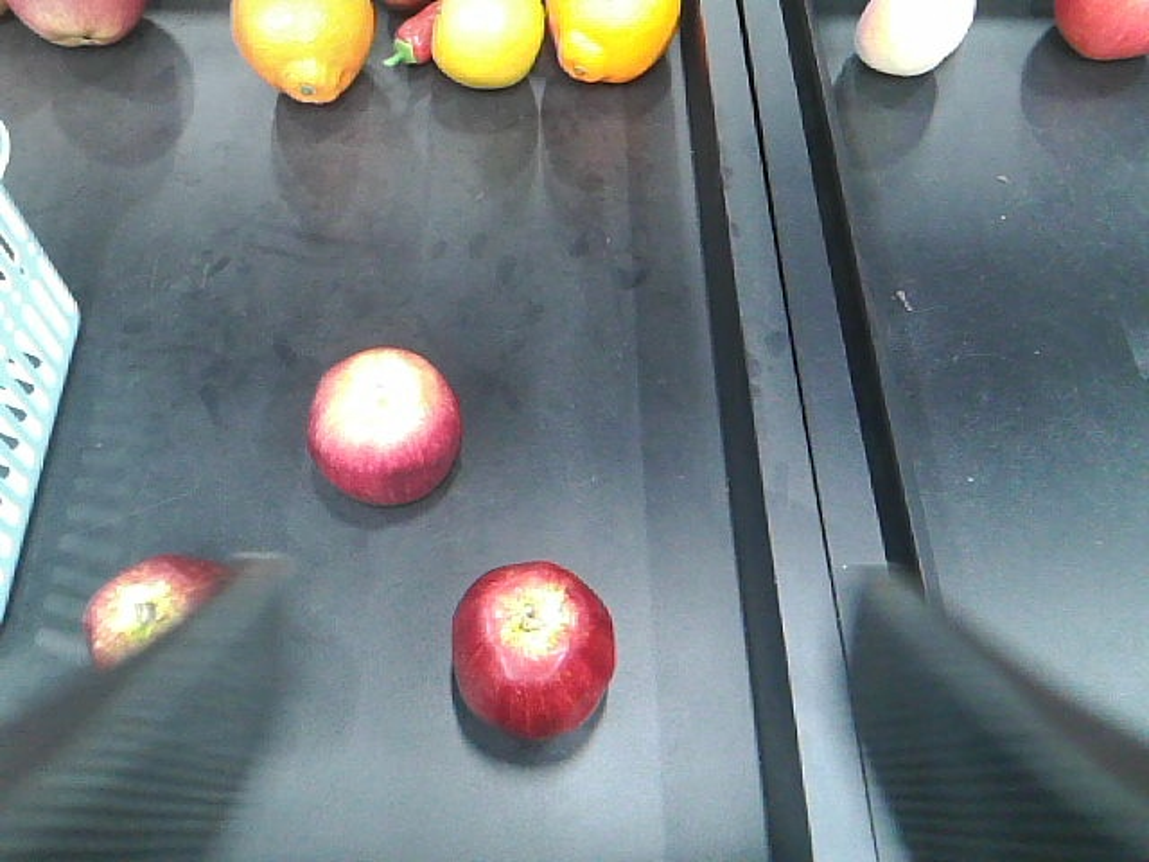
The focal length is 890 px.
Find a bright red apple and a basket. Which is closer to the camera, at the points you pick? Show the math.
Bright red apple: at (532, 629), depth ≈ 37.5 cm
Basket: at (38, 306), depth ≈ 48.1 cm
Depths: 37.5 < 48.1
Closer to the camera: bright red apple
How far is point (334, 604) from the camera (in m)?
0.457
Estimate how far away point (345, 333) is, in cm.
54.2
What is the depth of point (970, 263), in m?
0.574
